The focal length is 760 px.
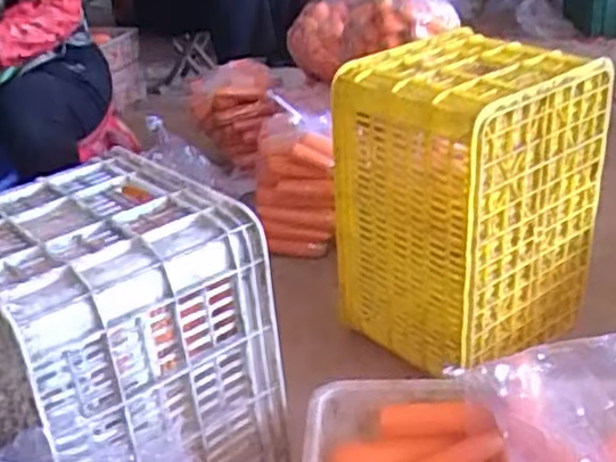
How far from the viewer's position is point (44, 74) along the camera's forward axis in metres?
1.63

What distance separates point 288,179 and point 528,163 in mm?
616

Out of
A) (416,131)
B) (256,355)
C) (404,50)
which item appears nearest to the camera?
(256,355)

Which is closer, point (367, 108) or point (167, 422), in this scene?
point (167, 422)

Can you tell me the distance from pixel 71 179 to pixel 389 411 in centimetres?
49.4

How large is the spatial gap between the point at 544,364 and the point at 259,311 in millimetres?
305

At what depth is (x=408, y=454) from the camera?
89.1 centimetres

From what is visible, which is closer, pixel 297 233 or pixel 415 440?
pixel 415 440

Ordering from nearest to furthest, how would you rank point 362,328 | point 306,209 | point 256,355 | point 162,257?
point 162,257
point 256,355
point 362,328
point 306,209

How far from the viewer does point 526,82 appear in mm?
1194

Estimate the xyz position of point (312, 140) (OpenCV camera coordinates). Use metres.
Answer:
(0.009, -0.188, 1.580)

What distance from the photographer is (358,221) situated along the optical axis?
1339mm

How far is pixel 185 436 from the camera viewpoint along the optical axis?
0.82 m

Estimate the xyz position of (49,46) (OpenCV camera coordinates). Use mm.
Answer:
(-571, -409, 1672)

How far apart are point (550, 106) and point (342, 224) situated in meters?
0.42

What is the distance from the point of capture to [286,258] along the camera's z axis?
5.698 ft

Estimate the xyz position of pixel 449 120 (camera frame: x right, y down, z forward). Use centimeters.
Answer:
(20.8, -16.3, 112.5)

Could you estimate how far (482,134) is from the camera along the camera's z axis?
107.5cm

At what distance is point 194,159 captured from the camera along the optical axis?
1.68m

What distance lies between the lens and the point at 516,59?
126.3 cm

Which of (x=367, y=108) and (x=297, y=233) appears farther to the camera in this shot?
(x=297, y=233)

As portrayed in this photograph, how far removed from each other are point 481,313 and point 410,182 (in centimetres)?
24.4

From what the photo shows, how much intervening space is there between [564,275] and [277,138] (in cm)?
68.7
